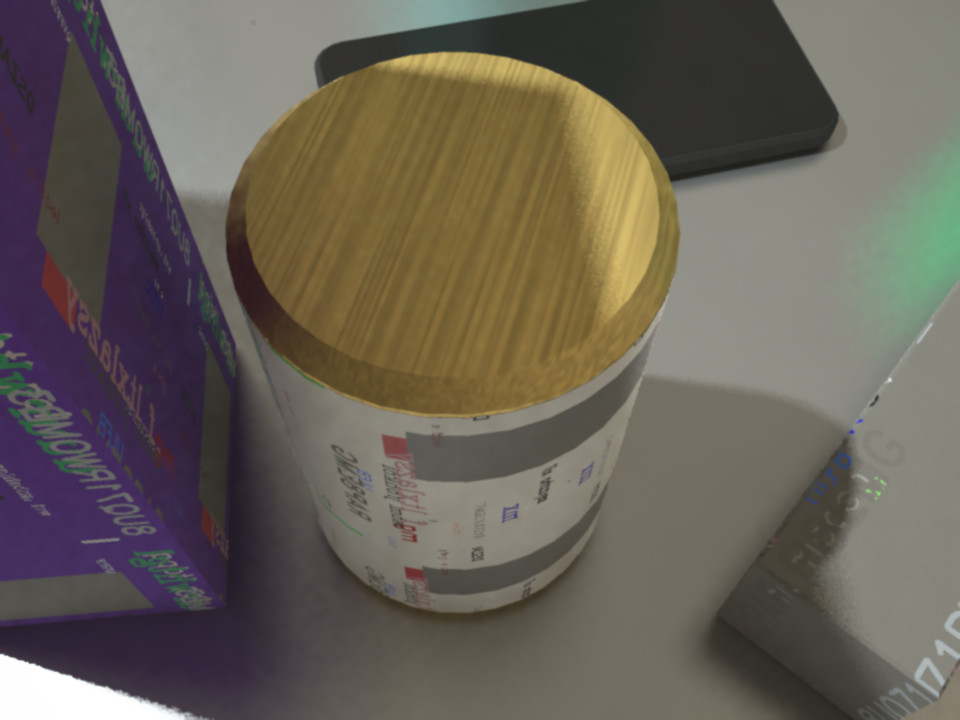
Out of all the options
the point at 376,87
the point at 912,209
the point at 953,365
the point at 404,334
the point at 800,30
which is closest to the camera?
the point at 404,334

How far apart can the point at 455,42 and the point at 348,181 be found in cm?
17.8

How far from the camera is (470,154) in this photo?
0.162 metres

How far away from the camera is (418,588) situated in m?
0.217

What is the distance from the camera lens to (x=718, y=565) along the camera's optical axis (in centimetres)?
24.1

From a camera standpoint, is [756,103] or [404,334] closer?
[404,334]

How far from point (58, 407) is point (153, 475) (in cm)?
4.0

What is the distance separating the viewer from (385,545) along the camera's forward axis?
7.81 inches

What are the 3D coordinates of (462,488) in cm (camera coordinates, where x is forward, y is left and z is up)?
(16.6, 0.3, -2.2)

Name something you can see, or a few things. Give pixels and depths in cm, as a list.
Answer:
- can (454,314): 14.6 cm

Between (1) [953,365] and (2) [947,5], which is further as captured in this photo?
(2) [947,5]

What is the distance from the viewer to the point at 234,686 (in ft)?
0.740

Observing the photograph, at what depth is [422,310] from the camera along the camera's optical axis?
14.7 centimetres

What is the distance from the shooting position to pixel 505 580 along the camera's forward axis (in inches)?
8.44

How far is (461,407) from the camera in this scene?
142 mm

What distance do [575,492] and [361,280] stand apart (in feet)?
0.214

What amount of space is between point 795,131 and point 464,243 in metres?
0.187

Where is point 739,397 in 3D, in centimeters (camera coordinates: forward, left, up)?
(26.5, -7.0, -1.0)
